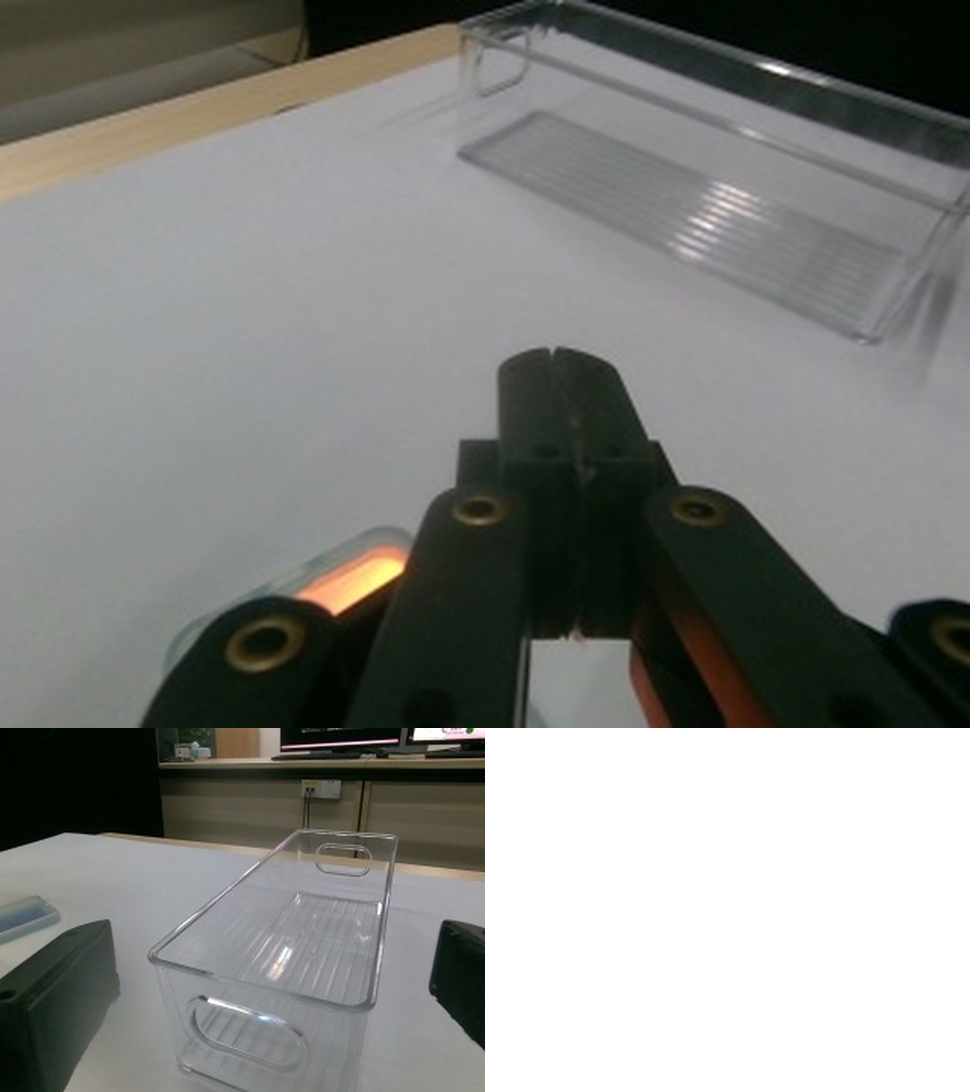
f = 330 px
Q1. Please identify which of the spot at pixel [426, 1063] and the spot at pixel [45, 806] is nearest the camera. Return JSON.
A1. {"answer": "spot at pixel [426, 1063]"}

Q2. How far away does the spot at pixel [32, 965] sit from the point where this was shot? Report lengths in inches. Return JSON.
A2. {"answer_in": 2.6}

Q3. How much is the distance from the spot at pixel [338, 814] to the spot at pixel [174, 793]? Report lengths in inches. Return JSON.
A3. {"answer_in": 33.2}

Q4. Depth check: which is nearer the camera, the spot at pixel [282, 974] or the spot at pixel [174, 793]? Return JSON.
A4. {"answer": "spot at pixel [282, 974]"}

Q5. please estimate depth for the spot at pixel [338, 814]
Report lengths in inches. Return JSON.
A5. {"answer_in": 57.6}

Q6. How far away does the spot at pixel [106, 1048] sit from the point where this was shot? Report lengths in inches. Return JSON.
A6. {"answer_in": 7.8}

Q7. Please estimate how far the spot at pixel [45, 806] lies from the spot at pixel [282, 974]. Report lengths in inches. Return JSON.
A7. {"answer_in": 41.4}

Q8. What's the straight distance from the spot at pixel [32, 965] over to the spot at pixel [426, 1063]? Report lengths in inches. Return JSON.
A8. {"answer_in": 7.8}

